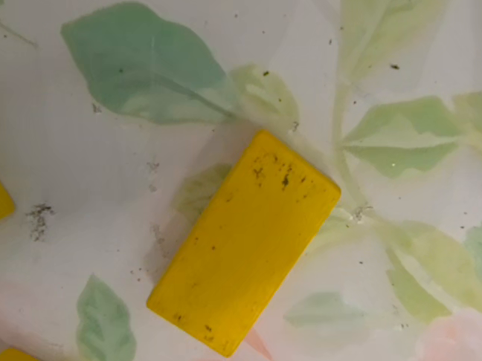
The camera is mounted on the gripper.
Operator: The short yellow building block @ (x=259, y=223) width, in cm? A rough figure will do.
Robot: 3 cm wide.
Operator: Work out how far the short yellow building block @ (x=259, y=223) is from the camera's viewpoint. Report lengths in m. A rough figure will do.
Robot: Approximately 0.15 m.
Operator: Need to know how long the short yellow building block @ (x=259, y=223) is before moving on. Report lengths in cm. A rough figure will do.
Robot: I'd put the short yellow building block @ (x=259, y=223) at 6 cm.
